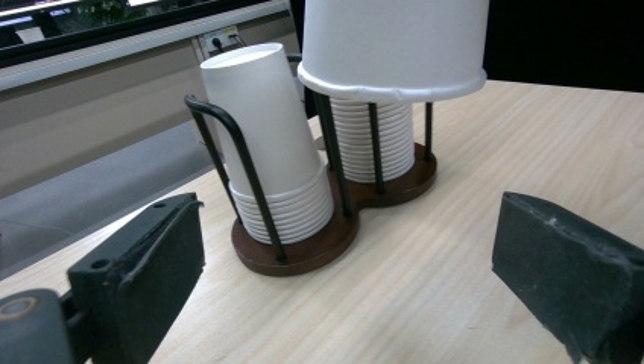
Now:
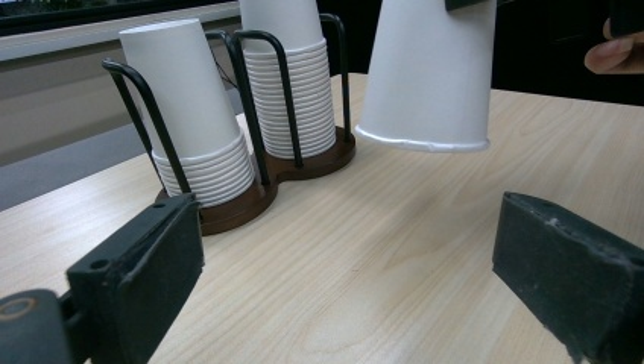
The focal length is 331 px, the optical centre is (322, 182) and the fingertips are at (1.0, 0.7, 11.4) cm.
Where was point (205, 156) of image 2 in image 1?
[289, 193]
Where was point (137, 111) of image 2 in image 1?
[217, 152]
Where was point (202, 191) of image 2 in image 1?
[285, 228]
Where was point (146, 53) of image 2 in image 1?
[231, 89]
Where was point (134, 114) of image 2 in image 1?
[214, 155]
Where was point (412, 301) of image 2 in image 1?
out of view
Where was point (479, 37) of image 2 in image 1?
out of view
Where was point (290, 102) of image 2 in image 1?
[375, 127]
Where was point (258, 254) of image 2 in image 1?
[354, 301]
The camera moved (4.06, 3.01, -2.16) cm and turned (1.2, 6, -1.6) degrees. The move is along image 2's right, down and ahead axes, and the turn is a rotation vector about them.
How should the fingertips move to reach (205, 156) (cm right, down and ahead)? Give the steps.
Same point in image 1: (289, 193)
Lens distortion: small
With the camera's turn undone = (289, 193) rotated by (-1.2, -6, 1.6) degrees = (253, 199)
Parallax in x = 253 − 205 = 48 px
Pixels from centre = 253 − 322 = -69 px
Depth = (focal length × move right − pixels from centre × move ahead) / parallax = (331 × 4.06 − (-69) × (-2.16)) / 48 = (1343.86 − 149.04) / 48 = 1194.82 / 48 = 24.9 cm
Right of the camera = (x − centre x) × depth / focal length = (205 − 322) × 24.9 / 331 = -8.8 cm
Down from the camera = (y − centre y) × depth / focal length = (156 − 182) × 24.9 / 331 = -2.0 cm
Offset = (right, down, depth) − fingertips = (-8.8, -2.0, 24.9) − (1.0, 0.7, 11.4) = (-9.8, -2.7, 13.5) cm
Is that point where the fingertips would close? no
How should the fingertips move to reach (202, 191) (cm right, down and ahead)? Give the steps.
Same point in image 1: (285, 228)
Lens distortion: small
With the camera's turn undone = (285, 228) rotated by (-1.2, -6, 1.6) degrees = (248, 234)
Parallax in x = 248 − 202 = 46 px
Pixels from centre = 248 − 322 = -74 px
Depth = (focal length × move right − pixels from centre × move ahead) / parallax = (331 × 4.06 − (-74) × (-2.16)) / 46 = (1343.86 − 159.84) / 46 = 1184.02 / 46 = 25.7 cm
Right of the camera = (x − centre x) × depth / focal length = (202 − 322) × 25.7 / 331 = -9.3 cm
Down from the camera = (y − centre y) × depth / focal length = (191 − 182) × 25.7 / 331 = 0.7 cm
Offset = (right, down, depth) − fingertips = (-9.3, 0.7, 25.7) − (1.0, 0.7, 11.4) = (-10.3, 0.0, 14.3) cm
Is that point where the fingertips would close? no
